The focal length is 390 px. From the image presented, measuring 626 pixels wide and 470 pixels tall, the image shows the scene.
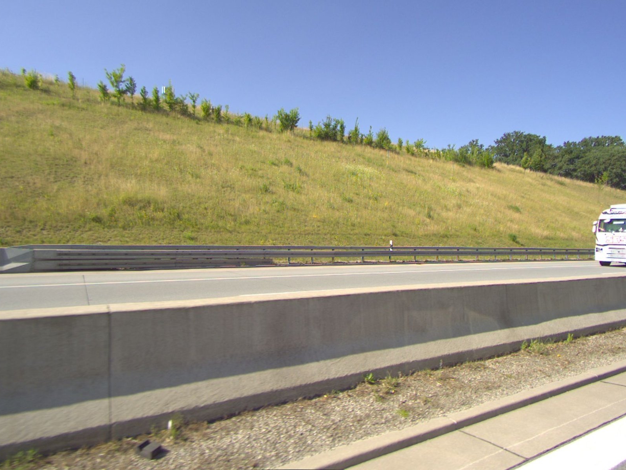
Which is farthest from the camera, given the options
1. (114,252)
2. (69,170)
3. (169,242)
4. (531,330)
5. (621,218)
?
(621,218)

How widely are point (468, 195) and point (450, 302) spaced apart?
43329mm

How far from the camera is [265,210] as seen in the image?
2378 cm

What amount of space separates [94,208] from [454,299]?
18.2 metres

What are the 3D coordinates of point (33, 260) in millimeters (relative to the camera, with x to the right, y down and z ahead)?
(-9578, 834, 12844)

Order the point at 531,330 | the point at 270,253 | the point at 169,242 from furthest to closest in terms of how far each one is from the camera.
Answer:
the point at 270,253 > the point at 169,242 > the point at 531,330

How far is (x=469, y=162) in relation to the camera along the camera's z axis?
2748 inches

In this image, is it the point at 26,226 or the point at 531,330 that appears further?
the point at 26,226

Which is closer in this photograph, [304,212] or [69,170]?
[69,170]

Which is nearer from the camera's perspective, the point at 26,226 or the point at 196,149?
the point at 26,226

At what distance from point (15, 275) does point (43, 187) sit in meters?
10.1

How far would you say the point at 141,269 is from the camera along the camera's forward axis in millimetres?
13280

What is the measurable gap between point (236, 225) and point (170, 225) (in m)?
3.52

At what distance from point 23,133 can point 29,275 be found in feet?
58.5

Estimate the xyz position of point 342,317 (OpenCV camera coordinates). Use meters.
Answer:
(0.29, 0.80, 3.88)

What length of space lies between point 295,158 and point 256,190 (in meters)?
12.4

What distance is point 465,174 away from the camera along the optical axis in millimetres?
58377

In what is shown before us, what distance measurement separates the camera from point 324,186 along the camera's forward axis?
107 ft

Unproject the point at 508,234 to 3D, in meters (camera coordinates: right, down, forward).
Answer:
(17.10, -0.07, 34.49)

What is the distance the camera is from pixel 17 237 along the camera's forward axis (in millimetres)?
14991

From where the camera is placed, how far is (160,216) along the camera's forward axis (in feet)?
63.9

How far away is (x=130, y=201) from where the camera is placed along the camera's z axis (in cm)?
1982

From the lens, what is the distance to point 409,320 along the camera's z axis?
4430 mm
